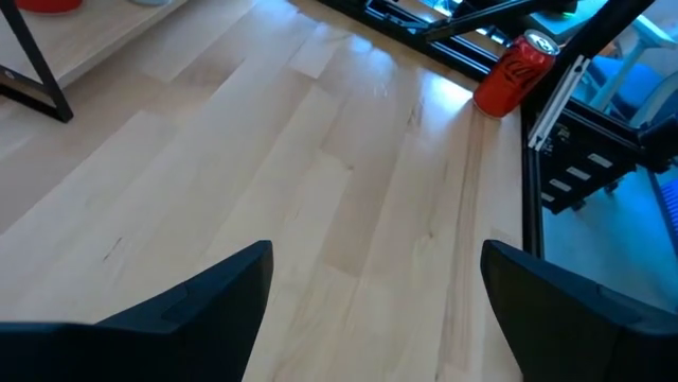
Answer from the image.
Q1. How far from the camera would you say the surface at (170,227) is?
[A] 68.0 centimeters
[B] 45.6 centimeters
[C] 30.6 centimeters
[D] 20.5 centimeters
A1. C

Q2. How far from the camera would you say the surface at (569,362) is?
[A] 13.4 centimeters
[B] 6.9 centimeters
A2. B

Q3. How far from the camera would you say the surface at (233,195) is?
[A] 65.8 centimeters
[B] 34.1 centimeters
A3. B

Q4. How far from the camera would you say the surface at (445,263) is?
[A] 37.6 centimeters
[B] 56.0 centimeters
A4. A

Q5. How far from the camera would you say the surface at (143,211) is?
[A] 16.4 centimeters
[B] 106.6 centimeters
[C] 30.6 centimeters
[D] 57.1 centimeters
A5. C

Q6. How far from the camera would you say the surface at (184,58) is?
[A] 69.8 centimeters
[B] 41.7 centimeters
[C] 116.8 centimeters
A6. B

